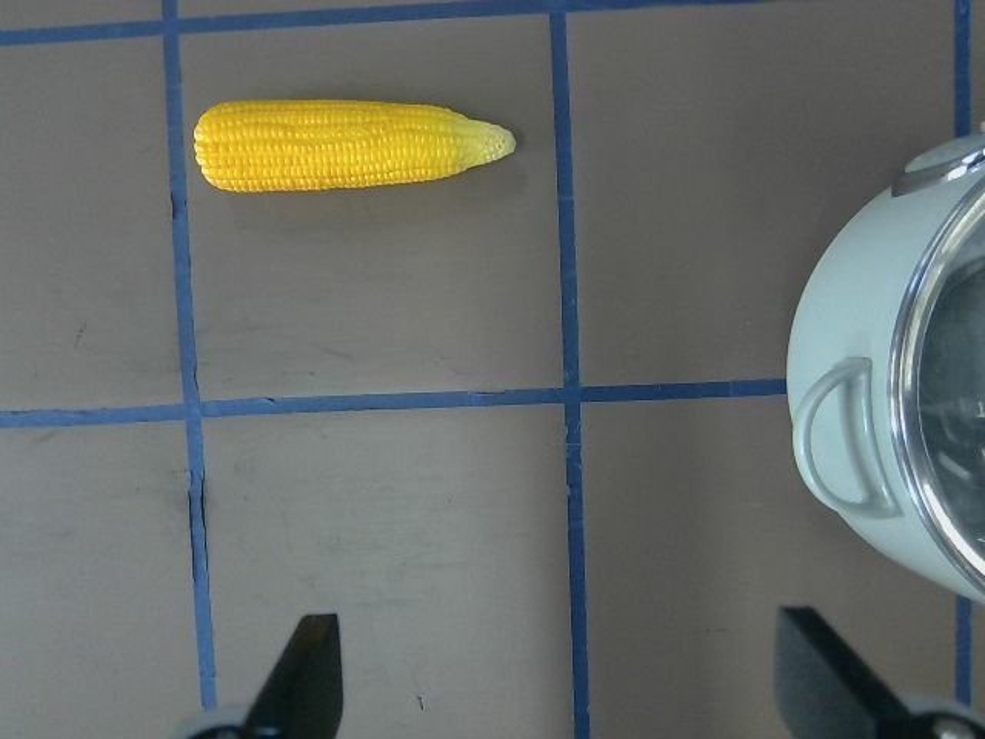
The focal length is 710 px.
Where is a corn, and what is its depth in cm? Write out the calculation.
Pixel: (347, 145)
Endpoints: (194, 147), (514, 147)
Size in pixels = 514 - 194 = 320 px
True size ≈ 18.2 cm
Distance = focal length × true size / size in pixels = 710 × 18.2 / 320 = 40.4 cm
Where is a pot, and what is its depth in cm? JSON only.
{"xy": [841, 370], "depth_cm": 32.8}
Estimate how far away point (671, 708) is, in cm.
45.0
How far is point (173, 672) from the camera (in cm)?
46.0
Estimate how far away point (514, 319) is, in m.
0.442
